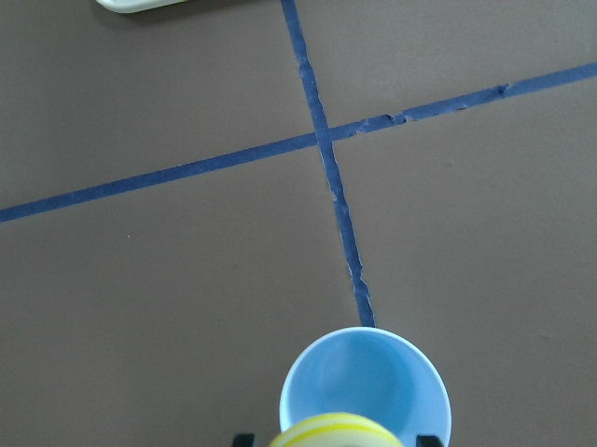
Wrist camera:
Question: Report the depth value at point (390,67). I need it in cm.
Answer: 31.0 cm.

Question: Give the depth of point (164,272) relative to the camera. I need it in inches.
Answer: 11.8 in.

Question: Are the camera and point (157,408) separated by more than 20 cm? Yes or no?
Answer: Yes.

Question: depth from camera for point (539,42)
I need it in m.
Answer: 0.303 m.

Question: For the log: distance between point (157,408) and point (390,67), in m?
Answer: 0.285 m.

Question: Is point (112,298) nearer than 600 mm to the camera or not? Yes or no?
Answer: Yes.

